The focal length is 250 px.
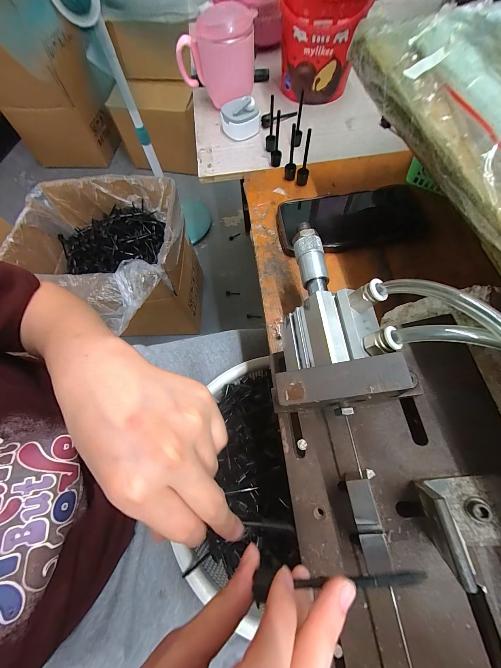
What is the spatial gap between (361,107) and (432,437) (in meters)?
0.471

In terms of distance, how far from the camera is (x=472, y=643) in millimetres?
136

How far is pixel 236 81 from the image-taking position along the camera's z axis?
406mm

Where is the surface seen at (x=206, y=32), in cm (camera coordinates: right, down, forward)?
(-5.8, -40.1, 33.1)

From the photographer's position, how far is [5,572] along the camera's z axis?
0.167 metres

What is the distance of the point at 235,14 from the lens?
0.310 metres

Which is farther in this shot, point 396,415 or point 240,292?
point 240,292

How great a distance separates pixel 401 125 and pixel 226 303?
924mm

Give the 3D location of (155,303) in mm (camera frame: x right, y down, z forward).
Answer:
(-289, -94, 756)

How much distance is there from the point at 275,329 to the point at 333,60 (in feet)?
1.335

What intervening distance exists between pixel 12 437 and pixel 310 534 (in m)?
0.224

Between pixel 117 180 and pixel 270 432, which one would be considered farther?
pixel 117 180

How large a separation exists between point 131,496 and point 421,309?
24.7 cm

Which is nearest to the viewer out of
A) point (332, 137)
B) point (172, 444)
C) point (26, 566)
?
point (172, 444)

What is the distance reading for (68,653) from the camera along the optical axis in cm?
25.1

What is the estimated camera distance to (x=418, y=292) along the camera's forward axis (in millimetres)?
138

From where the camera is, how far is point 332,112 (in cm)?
39.9

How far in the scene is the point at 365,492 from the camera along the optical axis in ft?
0.489

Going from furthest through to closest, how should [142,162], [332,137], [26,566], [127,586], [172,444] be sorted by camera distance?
[142,162], [332,137], [127,586], [26,566], [172,444]

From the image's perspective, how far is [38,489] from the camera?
0.628 feet

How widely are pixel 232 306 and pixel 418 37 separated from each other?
3.001ft

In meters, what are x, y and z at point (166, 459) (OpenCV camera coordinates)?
(-0.040, 0.060, 0.118)

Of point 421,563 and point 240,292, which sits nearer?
point 421,563
